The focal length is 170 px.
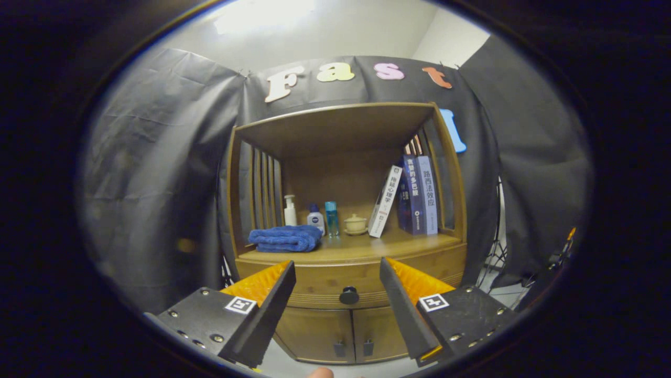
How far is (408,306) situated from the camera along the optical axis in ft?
0.22

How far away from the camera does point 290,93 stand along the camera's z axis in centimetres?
75.5

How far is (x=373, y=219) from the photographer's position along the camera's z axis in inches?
21.90

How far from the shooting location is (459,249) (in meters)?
0.30

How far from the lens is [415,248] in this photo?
0.34 m

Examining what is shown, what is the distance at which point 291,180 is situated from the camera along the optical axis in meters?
0.72

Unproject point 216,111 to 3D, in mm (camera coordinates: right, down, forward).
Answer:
(-670, -528, 637)

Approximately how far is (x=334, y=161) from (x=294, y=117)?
338 mm

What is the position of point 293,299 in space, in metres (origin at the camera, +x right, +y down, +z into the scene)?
(-0.109, 0.275, 0.319)

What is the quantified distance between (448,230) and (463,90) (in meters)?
1.17

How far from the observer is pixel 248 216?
2.437ft

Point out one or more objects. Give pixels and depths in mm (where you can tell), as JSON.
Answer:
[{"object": "white pump bottle", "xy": [289, 211], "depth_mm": 624}, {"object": "folded blue towel", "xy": [285, 238], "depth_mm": 397}, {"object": "small lidded cup", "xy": [356, 224], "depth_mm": 577}, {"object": "tripod", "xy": [496, 252]}, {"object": "shut drawer", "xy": [335, 283], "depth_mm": 315}]

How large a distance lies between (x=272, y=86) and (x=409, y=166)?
0.94 metres

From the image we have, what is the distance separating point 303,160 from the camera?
2.362ft

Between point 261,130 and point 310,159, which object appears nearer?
point 261,130

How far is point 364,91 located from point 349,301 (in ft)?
3.24

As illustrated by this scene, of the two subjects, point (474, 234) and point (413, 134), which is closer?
point (413, 134)

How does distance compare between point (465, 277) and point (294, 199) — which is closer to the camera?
point (294, 199)
